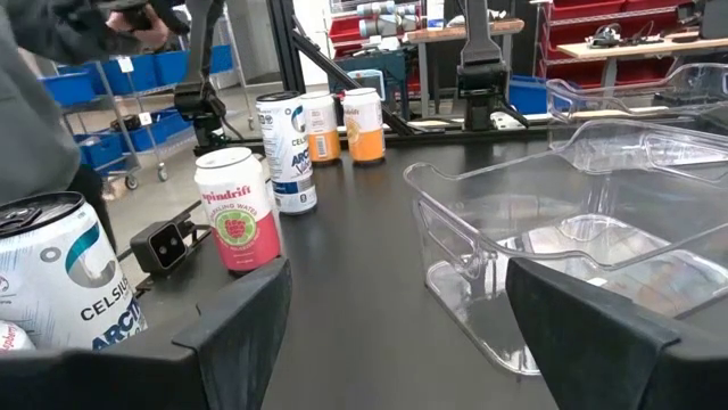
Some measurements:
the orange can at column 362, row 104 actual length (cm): 12.3
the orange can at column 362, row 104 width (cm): 6.1
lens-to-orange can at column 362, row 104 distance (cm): 61.5
